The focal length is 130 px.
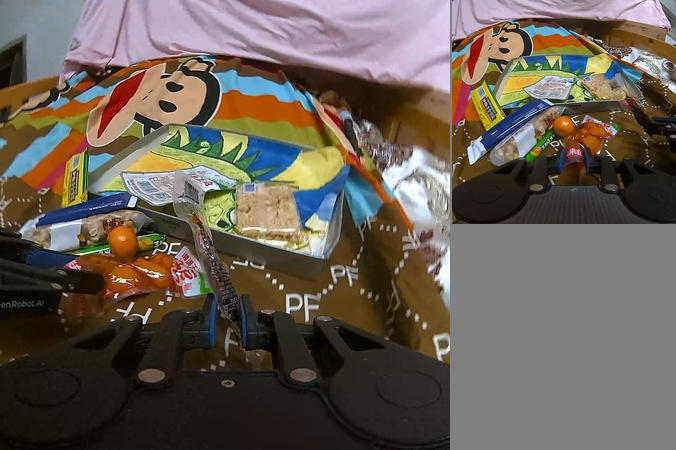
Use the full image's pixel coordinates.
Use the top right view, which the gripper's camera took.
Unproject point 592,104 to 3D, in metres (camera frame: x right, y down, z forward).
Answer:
(0.056, -0.014, 0.247)

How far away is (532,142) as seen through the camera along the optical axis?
6.85 inches

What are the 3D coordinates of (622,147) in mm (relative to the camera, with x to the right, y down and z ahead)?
(93, 57, 186)

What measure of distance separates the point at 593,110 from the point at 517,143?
0.547ft

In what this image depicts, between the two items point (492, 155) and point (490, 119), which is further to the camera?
point (490, 119)

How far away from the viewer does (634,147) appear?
183mm

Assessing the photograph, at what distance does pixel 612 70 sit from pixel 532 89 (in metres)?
0.264

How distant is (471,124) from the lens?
0.707 feet

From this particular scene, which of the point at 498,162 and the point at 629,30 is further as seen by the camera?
the point at 629,30

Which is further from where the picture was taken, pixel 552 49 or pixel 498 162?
pixel 552 49

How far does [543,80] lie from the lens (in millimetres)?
340

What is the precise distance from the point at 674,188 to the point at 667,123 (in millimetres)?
127

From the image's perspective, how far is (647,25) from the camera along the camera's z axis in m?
0.411

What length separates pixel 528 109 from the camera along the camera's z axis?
20.9 centimetres

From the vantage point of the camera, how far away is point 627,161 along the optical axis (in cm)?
8.3

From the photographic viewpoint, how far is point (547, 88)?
0.291m

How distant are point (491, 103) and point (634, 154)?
268 millimetres
